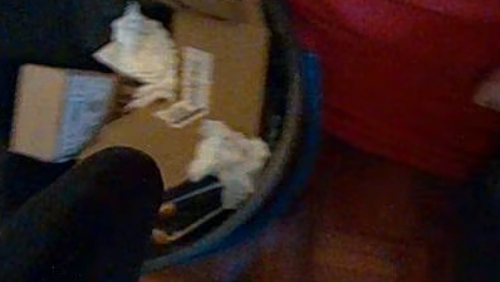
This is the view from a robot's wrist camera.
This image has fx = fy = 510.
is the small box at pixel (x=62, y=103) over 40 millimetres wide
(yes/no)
yes

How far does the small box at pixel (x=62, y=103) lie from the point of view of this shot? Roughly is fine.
around 466 millimetres

